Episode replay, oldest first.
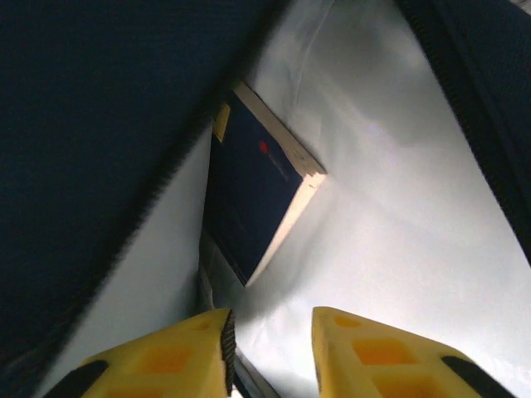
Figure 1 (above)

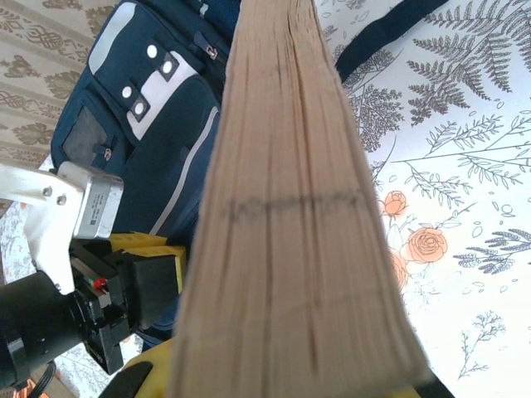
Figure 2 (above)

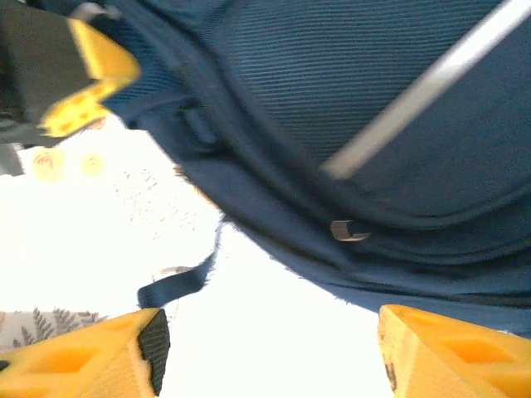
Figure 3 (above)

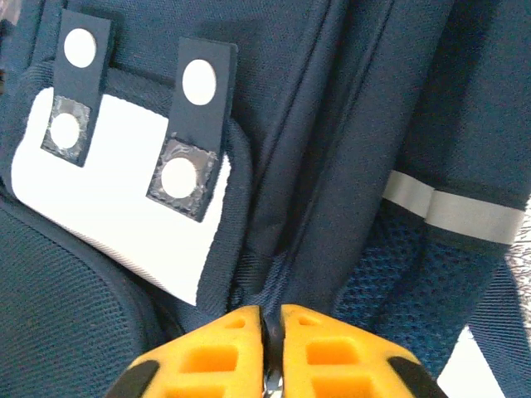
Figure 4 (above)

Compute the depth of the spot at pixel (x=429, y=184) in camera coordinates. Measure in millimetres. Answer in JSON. {"answer_mm": 104}
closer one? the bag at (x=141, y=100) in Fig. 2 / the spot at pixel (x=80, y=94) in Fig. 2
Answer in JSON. {"answer": "bag at (x=141, y=100) in Fig. 2"}
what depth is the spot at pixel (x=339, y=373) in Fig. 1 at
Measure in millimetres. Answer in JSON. {"answer_mm": 63}
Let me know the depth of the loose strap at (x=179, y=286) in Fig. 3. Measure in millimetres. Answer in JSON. {"answer_mm": 231}
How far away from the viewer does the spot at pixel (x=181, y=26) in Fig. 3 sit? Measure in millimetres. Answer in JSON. {"answer_mm": 201}
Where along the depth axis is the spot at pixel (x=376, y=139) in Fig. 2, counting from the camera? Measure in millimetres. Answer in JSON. {"answer_mm": 271}
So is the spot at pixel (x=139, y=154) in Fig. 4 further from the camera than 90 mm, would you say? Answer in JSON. {"answer": true}
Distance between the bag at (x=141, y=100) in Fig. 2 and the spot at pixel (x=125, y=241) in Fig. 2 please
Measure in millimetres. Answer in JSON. {"answer_mm": 194}
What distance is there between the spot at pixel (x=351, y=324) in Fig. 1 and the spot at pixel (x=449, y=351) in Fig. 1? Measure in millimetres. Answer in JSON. {"answer_mm": 21}
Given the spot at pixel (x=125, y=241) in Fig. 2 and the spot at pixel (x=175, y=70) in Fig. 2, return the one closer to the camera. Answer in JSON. {"answer": "spot at pixel (x=125, y=241) in Fig. 2"}
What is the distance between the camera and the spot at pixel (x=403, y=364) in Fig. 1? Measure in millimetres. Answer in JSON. {"answer_mm": 61}
